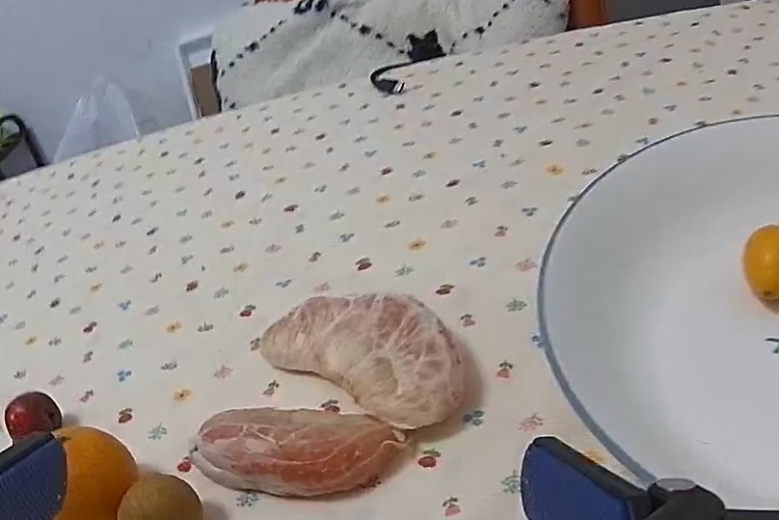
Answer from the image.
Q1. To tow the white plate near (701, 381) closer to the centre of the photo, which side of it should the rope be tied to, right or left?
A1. Left

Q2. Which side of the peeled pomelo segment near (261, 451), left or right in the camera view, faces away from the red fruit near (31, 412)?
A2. Right

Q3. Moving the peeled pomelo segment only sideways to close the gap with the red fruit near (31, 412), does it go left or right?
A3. Left

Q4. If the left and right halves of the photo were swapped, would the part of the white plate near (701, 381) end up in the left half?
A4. Yes

